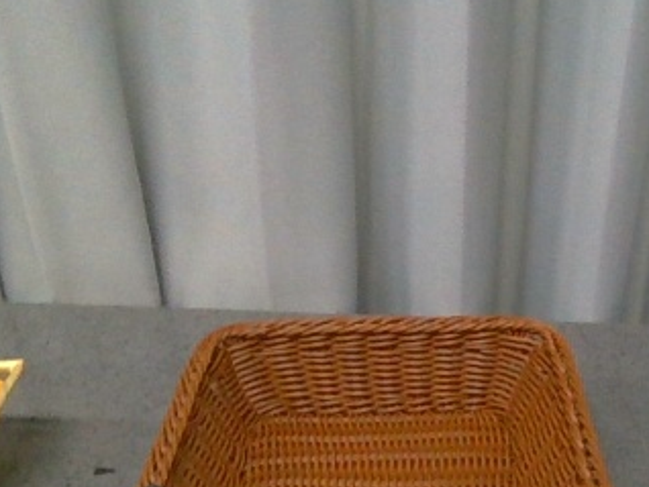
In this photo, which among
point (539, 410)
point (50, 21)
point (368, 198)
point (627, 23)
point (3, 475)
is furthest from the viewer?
point (368, 198)

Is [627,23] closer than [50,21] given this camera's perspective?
Yes

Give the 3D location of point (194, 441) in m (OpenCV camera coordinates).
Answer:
(-0.074, 0.115, 0.472)

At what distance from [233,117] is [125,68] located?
93mm

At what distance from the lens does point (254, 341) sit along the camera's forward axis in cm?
55.0

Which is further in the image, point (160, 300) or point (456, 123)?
point (160, 300)

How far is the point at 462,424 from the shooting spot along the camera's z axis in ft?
1.733

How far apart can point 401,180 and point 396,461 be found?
0.253m

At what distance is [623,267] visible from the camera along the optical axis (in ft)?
2.187

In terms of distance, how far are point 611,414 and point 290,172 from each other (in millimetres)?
304

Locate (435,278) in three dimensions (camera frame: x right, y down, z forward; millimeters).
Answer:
(95, 30, 687)

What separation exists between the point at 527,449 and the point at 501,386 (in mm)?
66

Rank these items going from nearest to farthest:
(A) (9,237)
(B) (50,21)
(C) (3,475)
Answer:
(C) (3,475)
(B) (50,21)
(A) (9,237)

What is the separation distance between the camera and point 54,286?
2.404 ft

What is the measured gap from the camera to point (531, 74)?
62.8cm

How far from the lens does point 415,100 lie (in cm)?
63.0

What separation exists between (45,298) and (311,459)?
34.9 cm

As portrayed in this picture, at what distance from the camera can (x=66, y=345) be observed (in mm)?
676

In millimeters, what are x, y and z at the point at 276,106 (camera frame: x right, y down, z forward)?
(-34, -100, 626)

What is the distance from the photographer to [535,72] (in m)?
0.627

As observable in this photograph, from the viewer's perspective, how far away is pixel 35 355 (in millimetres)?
666

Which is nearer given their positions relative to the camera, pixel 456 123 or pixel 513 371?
pixel 513 371

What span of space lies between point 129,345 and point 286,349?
0.177m
